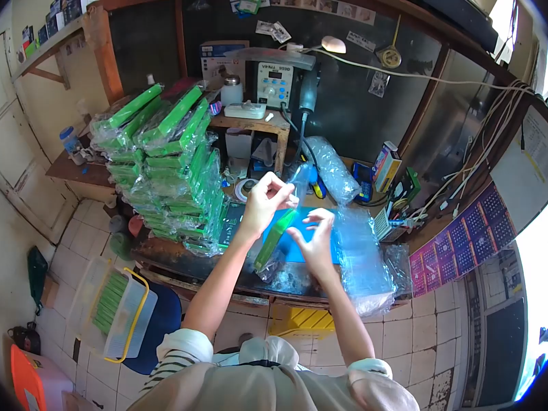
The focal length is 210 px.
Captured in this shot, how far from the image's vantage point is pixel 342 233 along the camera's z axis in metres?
0.649

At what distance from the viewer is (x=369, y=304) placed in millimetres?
528

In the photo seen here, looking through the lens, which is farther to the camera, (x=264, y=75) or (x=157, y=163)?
(x=264, y=75)

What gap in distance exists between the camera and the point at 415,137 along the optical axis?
0.635 meters

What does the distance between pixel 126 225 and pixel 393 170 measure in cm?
158.7

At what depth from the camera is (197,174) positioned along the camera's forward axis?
46.6 cm

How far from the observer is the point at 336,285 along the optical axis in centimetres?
35.7

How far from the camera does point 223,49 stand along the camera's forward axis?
0.440 m

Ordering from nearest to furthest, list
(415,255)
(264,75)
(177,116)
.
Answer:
(177,116) → (264,75) → (415,255)

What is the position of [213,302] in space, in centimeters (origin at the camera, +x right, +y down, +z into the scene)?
(-9.8, 16.1, 31.1)

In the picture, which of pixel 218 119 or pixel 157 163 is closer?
pixel 157 163

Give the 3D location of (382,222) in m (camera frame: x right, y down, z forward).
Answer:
(0.349, 0.057, 0.608)

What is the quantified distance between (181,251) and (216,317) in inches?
12.47

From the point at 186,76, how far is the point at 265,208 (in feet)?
2.003

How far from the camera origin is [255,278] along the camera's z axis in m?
0.555

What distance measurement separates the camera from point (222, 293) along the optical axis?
0.322m

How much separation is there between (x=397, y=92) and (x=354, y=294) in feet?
2.358

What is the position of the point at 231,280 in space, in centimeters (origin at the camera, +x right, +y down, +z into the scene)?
(-7.2, 12.9, 33.8)

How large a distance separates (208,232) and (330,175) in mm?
415

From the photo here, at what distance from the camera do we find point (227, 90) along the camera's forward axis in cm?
46.4

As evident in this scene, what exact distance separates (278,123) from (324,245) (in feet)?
0.960

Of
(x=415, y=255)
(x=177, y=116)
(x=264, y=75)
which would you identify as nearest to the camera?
(x=177, y=116)
